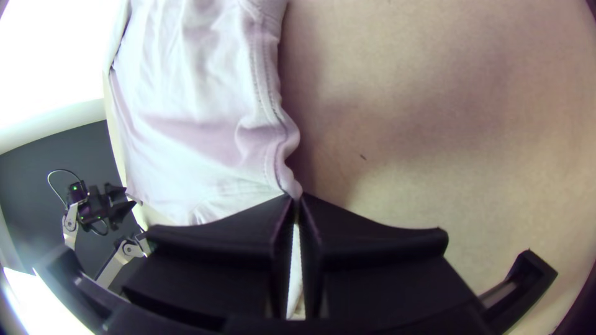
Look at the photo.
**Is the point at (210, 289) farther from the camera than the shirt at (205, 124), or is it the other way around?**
The shirt at (205, 124)

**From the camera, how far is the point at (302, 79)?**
4.6in

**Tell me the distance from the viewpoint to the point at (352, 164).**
4.5in

